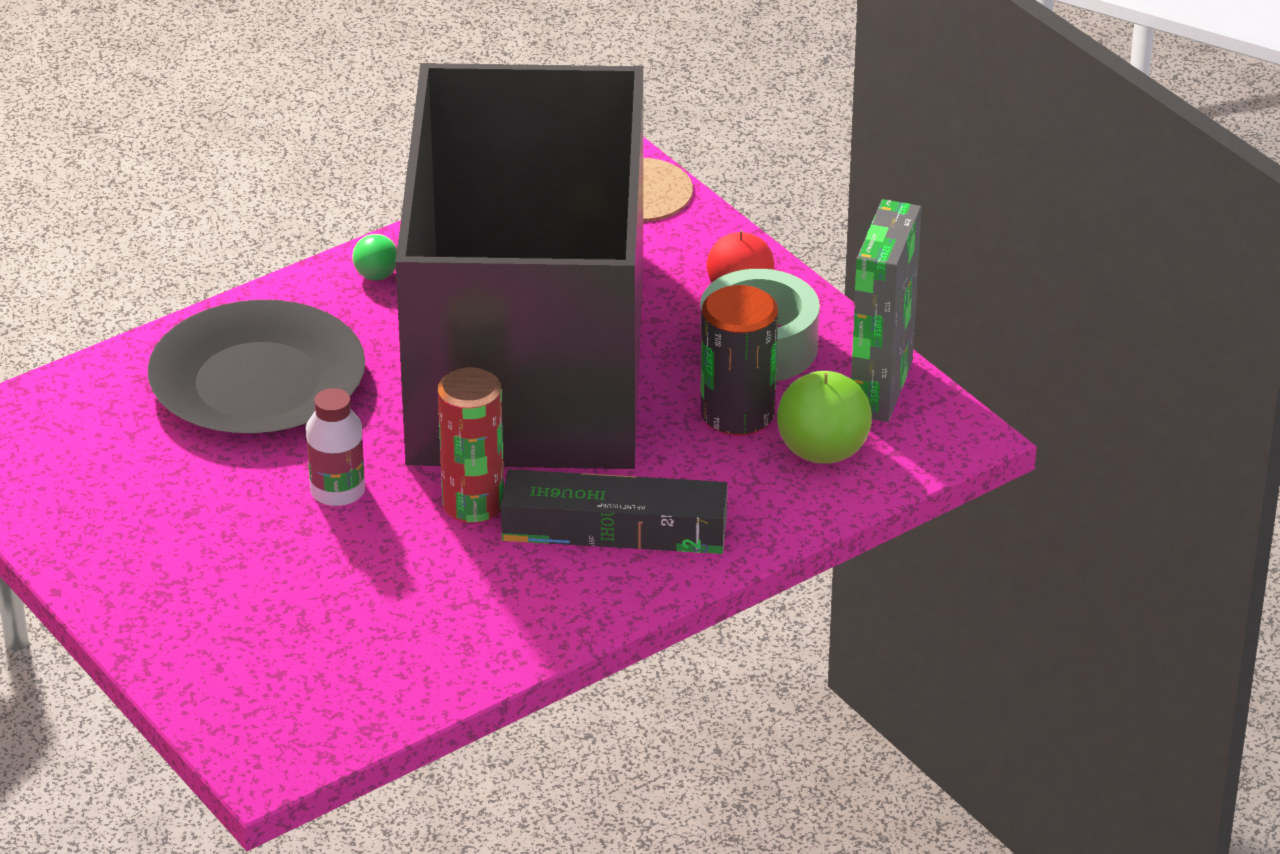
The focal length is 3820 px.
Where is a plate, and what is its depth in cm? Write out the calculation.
Pixel: (254, 365)
Opposite edges: (148, 366), (364, 366)
Span in pixels = 364 − 148 = 216 px
Physical span ≈ 19.3 cm
Distance = focal length × physical span ÷ span in pixels = 3820 × 19.3 ÷ 216 = 341.3 cm
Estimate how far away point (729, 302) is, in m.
3.30
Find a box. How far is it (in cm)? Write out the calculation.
Pixel: (614, 511)
Opposite edges: (501, 504), (726, 518)
Span in pixels = √((726 − 501)² + (518 − 504)²) = 225 px
Physical span ≈ 19.1 cm
Distance = focal length × physical span ÷ span in pixels = 3820 × 19.1 ÷ 225 = 324.3 cm
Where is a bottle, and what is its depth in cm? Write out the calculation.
Pixel: (335, 450)
Opposite edges: (331, 388), (338, 505)
Span in pixels = √((338 − 331)² + (505 − 388)²) = 117 px
Physical span ≈ 10.6 cm
Distance = focal length × physical span ÷ span in pixels = 3820 × 10.6 ÷ 117 = 346.1 cm
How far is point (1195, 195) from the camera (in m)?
3.50
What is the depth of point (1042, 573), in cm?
396.3
